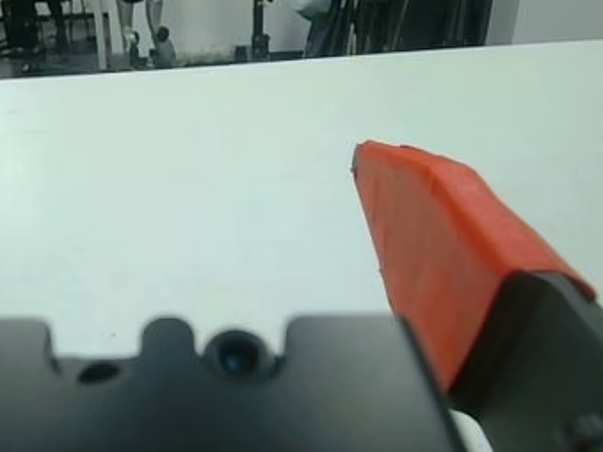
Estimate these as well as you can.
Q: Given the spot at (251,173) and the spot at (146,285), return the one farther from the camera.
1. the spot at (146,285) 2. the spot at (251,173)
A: 2
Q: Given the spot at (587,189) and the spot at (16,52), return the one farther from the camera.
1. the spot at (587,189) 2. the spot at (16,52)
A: 2
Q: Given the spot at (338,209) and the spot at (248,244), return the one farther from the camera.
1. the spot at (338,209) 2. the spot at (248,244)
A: 1
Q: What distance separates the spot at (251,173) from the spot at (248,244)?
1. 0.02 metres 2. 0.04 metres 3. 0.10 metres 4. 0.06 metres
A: 3
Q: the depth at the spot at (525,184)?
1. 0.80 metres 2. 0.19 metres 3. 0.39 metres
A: 3
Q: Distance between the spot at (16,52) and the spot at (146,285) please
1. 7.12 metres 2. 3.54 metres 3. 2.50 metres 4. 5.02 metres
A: 2
